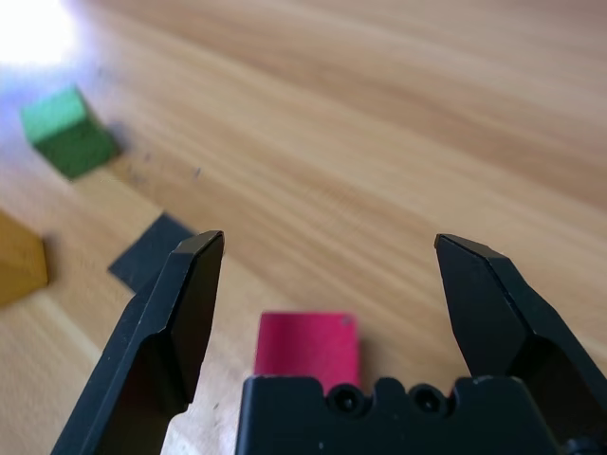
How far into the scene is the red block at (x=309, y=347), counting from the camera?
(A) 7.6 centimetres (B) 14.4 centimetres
B

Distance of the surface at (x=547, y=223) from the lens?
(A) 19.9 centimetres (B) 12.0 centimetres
A

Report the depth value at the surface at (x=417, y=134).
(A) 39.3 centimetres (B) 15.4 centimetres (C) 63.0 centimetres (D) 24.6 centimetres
D

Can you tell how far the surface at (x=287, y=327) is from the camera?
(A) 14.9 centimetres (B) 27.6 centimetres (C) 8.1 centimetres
A

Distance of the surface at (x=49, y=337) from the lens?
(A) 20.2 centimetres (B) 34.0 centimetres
A

